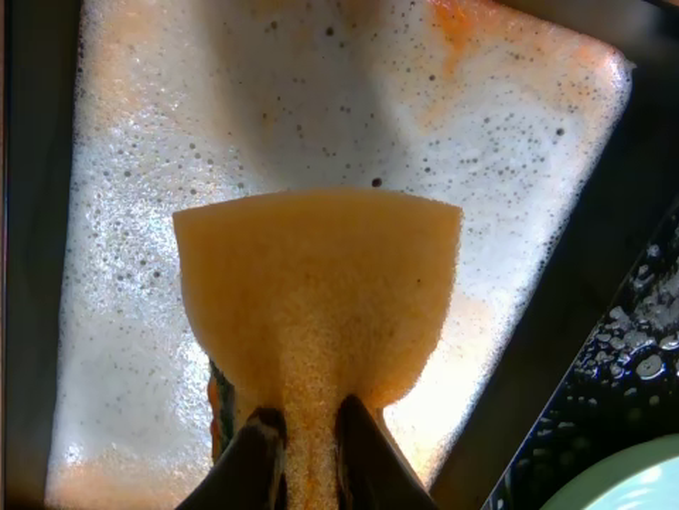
[INFO] depth at the spot at pixel x=205, y=405: 19 cm
[INFO] depth at the spot at pixel x=576, y=65: 16 cm
[INFO] depth at the spot at pixel x=85, y=463: 20 cm
[INFO] depth at the spot at pixel x=640, y=357: 22 cm
